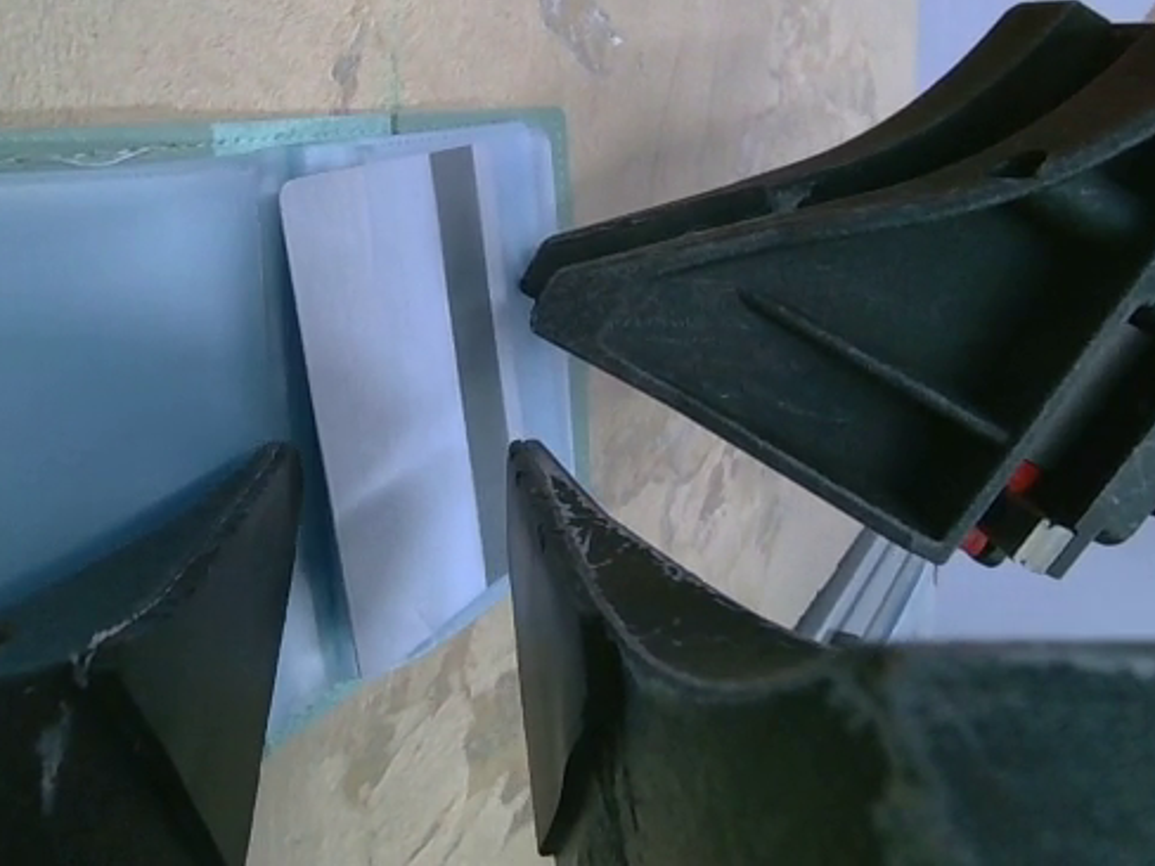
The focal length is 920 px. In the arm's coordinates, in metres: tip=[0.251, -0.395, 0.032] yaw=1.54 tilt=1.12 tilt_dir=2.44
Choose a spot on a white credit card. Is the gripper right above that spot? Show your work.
White credit card: at (382, 367)
Spot straight below the gripper: (352, 452)
Error right in the image ≈ 0.007 m
Error up in the image ≈ 0.014 m
Image right, in the arm's axes = (cos(yaw), sin(yaw)) = (cos(1.54), sin(1.54)) = (0.031, 1.000)
Image up, in the arm's axes = (-sin(yaw), cos(yaw)) = (-1.000, 0.031)
Move = error right × image right + error up × image up = 0.007 × (0.031, 1.000) + 0.014 × (-1.000, 0.031) = (-0.014, 0.007) m
Goal = tip + move = (0.251, -0.395) + (-0.014, 0.007) = (0.237, -0.388) m
Length of the move = √((-0.014)² + 0.007²) = 0.016 m
Lined up (within 0.02 m)? 0.016 < 0.02, so yes
